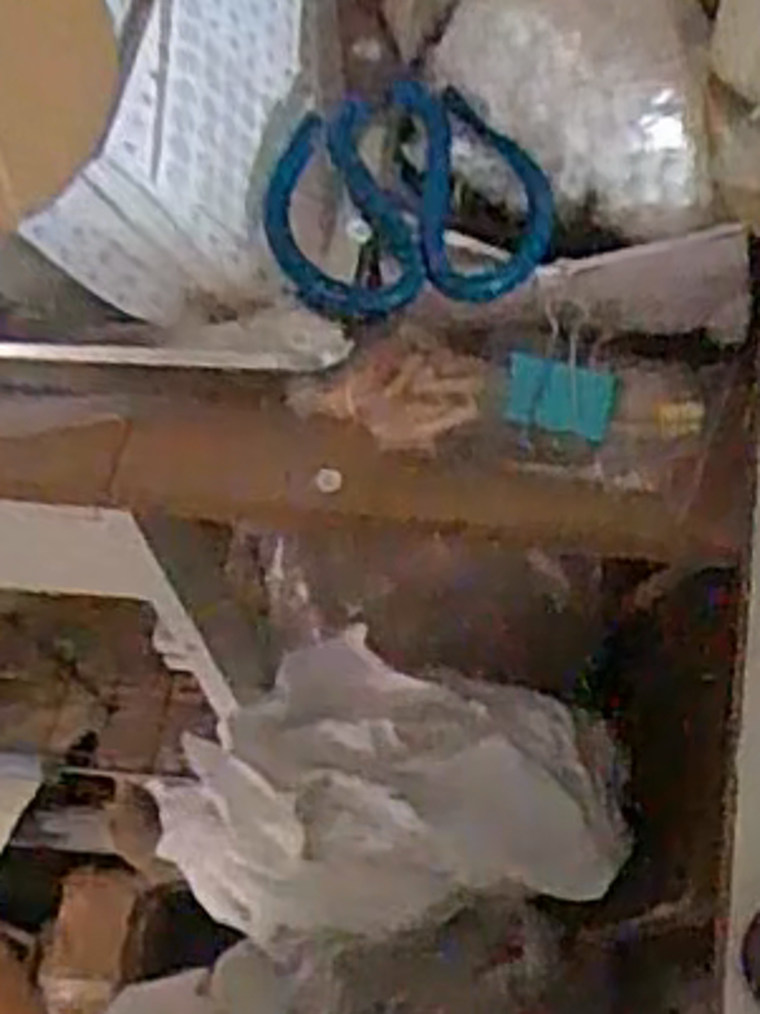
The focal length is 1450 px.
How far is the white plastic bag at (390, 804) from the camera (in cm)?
77.4
